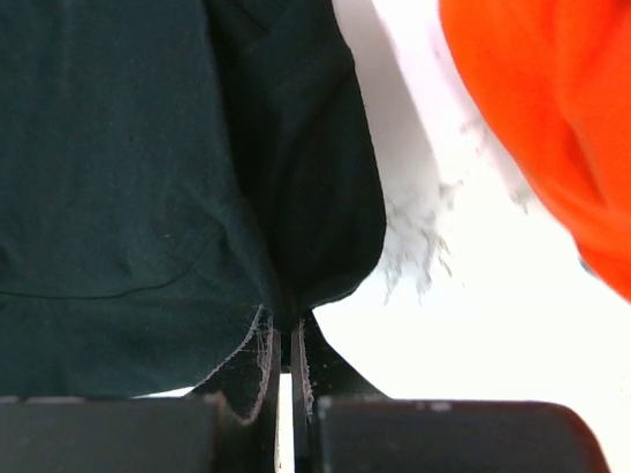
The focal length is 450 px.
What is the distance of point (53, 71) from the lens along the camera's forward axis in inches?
8.47

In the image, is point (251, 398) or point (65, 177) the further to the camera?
point (65, 177)

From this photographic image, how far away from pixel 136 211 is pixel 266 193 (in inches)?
2.79

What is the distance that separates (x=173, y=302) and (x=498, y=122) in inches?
6.35

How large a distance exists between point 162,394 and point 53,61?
17.4cm

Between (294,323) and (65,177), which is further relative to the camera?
(65,177)

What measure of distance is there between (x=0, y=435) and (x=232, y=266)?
165 mm

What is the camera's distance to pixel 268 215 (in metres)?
0.188

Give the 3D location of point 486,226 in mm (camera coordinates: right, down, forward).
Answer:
(67, -4, 179)

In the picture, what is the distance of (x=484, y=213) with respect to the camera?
0.586ft

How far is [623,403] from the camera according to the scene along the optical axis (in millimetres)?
175

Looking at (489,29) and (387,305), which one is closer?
(489,29)

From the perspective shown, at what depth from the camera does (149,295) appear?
0.217 metres

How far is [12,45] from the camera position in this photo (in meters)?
0.218

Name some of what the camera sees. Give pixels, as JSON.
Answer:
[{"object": "orange t-shirt", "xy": [572, 126]}]

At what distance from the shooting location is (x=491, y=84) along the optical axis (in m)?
0.119

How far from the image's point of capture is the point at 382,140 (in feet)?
0.607

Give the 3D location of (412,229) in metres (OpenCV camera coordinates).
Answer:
(0.040, -0.003, 0.187)
